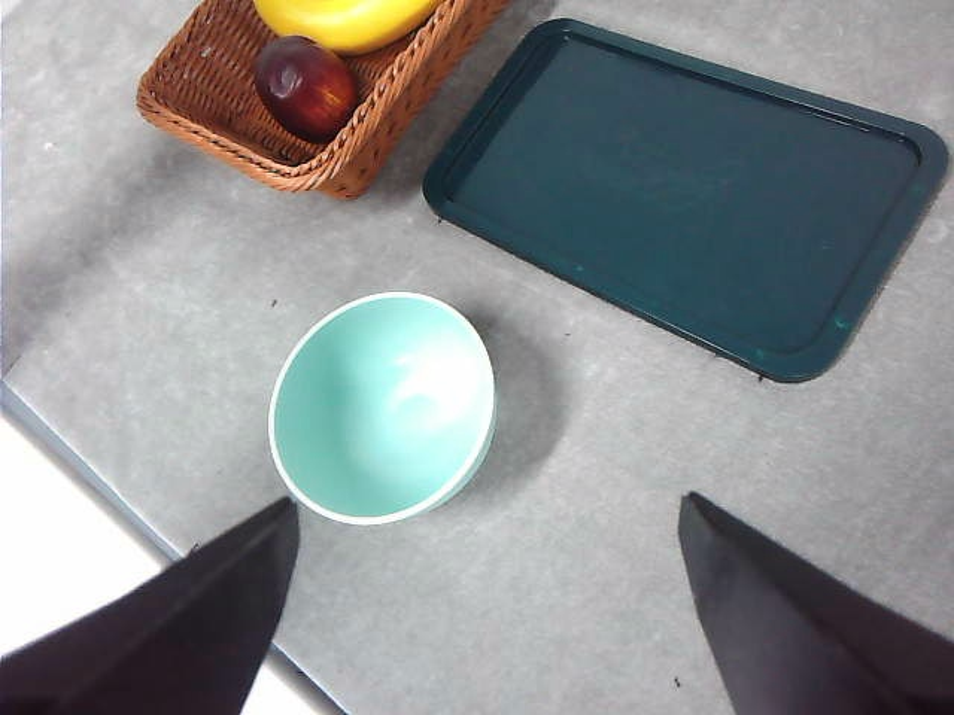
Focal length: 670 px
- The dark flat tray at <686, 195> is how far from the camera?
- 38.6 centimetres.
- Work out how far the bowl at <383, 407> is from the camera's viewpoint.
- 38.7 centimetres.
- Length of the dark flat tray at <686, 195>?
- 27.0 centimetres.
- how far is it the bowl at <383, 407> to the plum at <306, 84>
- 21.3 centimetres.
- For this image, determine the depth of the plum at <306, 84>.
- 42.7 centimetres.
